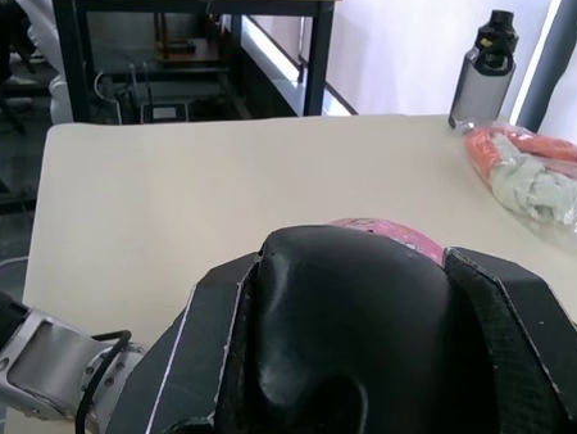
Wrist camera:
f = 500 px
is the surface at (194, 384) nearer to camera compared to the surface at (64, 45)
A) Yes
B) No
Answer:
A)
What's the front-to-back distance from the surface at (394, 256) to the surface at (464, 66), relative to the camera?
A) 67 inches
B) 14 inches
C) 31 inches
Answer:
C)
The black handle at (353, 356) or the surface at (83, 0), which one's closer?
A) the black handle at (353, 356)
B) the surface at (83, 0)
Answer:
A)
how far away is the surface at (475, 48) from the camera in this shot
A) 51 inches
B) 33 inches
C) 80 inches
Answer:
B)
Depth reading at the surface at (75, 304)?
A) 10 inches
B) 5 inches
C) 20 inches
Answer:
C)
